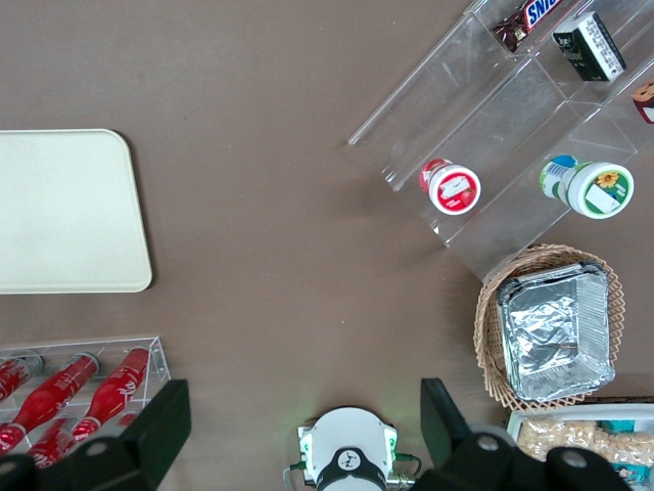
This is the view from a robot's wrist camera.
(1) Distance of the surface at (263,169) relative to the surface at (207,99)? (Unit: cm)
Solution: approx. 12 centimeters
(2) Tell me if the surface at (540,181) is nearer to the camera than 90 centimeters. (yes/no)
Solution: yes
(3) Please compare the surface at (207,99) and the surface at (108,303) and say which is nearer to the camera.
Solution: the surface at (207,99)
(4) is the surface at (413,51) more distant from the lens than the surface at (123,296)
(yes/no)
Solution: no
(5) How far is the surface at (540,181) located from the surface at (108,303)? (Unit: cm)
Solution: approx. 67 centimeters
